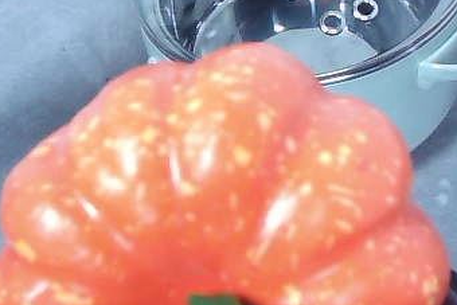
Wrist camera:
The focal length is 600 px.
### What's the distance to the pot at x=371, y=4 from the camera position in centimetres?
51.3

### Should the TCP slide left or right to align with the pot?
right

